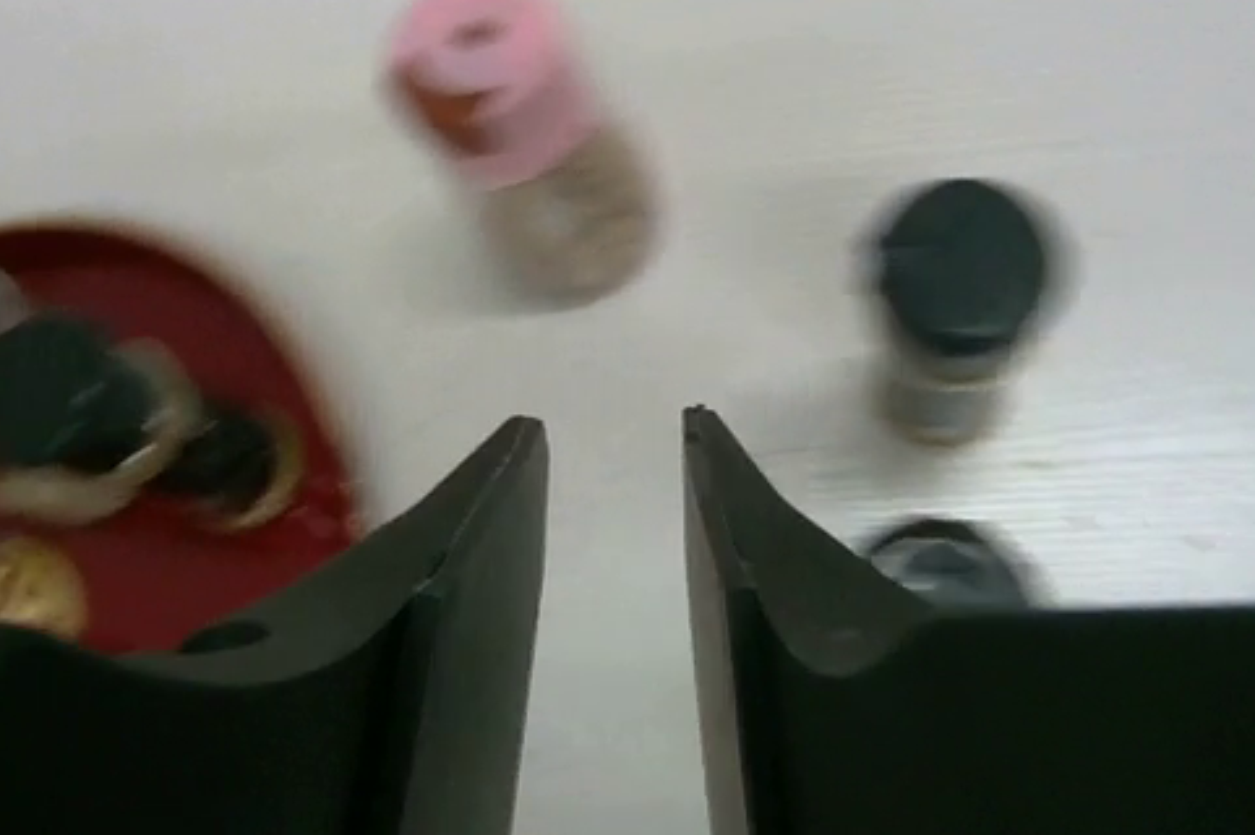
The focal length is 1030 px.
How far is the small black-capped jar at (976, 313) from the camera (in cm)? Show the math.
Actual size ≈ 3.2 cm
Endpoints: (880, 313), (1037, 313)
Size in pixels = 1037 - 880 = 157 px
Distance from the camera = focal length * actual size / size in pixels = 1030 * 3.2 / 157 = 21.0 cm
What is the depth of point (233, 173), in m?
0.398
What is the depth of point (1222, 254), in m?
0.312
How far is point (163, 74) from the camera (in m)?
0.424
